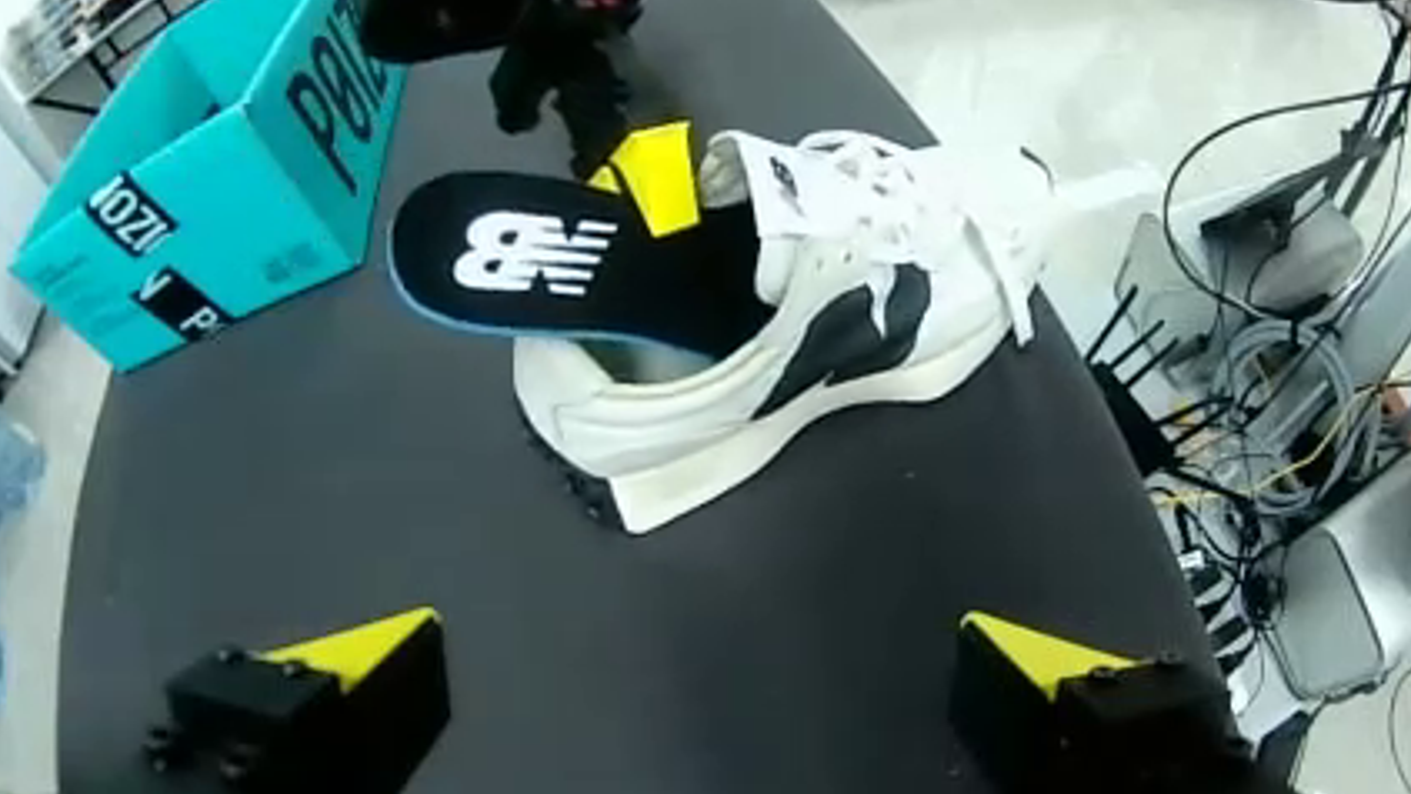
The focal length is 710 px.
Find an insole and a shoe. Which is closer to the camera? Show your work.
Insole: pixel (498, 255), depth: about 22.8 cm
Shoe: pixel (898, 261), depth: about 28.0 cm
Comparison: 22.8 < 28.0
Closer to the camera: insole
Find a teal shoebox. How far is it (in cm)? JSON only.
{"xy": [218, 188], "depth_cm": 37.1}
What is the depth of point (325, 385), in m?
0.411
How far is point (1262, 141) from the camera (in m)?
1.337
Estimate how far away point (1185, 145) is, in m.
1.373
